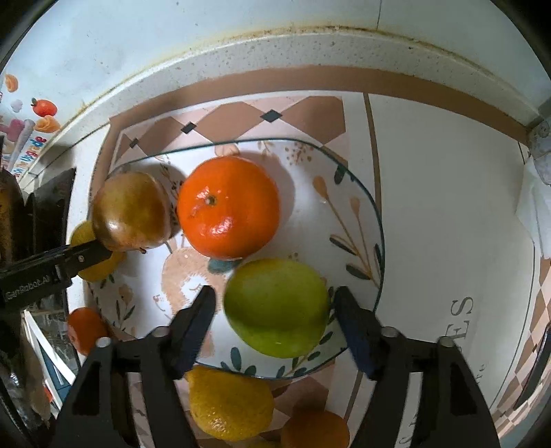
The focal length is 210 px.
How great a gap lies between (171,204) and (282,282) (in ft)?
0.40

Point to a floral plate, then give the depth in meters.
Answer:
[348,214], 0.125 meters

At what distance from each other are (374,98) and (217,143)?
14.1cm

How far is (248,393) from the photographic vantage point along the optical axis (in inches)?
4.24

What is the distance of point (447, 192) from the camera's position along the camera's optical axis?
5.03 inches

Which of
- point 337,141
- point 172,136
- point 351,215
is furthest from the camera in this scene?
point 172,136

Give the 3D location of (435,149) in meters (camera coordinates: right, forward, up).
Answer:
(0.136, 0.131, 0.072)

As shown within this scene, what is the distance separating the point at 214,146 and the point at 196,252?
80mm

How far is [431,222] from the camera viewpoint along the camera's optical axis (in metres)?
0.13

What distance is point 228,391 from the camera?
10.6cm

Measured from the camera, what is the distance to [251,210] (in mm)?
106

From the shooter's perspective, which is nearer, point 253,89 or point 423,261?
point 423,261

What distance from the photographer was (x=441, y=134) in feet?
0.43

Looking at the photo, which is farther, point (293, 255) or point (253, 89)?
point (253, 89)

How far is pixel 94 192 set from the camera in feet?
0.67

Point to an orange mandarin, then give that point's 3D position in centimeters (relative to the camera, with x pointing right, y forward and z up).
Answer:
(229, 207), at (-2.2, 10.4, 1.3)

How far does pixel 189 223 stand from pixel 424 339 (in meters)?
0.19

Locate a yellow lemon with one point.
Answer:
[83, 238]

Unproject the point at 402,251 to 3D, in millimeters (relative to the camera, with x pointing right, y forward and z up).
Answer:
(93, 134, -12)

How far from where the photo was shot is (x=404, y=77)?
0.450ft

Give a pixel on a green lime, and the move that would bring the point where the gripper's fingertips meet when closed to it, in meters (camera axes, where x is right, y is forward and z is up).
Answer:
(277, 307), offset (0.000, -0.037, 0.004)

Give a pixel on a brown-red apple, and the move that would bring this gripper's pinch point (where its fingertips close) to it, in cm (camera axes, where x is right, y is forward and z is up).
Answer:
(133, 212), offset (-9.1, -1.6, 5.0)
